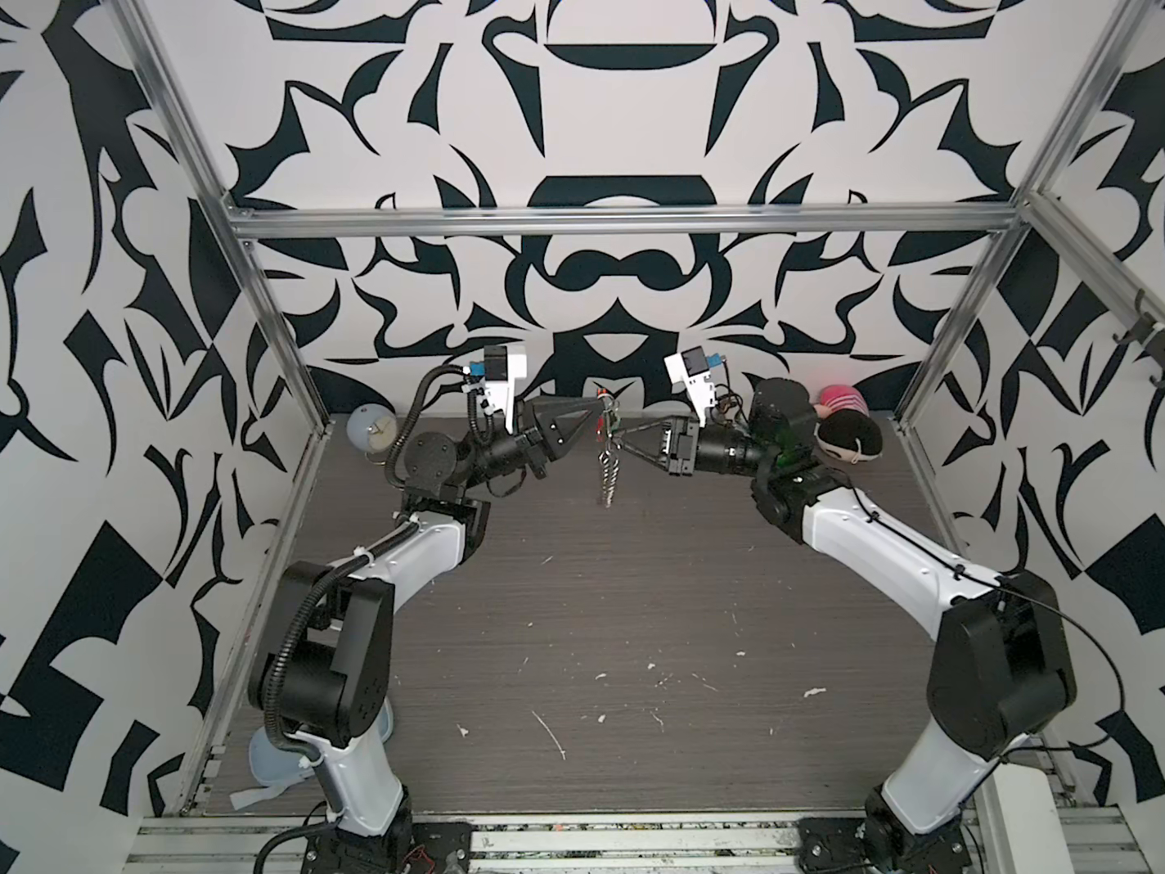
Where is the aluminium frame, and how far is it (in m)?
(254, 221), 0.951 m
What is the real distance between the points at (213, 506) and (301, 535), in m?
0.167
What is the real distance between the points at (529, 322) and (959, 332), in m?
0.771
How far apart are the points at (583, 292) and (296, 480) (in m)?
0.664
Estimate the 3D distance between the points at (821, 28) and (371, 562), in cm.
83.8
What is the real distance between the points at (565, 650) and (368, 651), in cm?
47.9
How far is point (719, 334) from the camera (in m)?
1.155
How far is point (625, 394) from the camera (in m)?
1.253
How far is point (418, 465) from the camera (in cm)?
64.4
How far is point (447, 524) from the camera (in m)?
0.669
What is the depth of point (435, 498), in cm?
64.0
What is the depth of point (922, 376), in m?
1.203
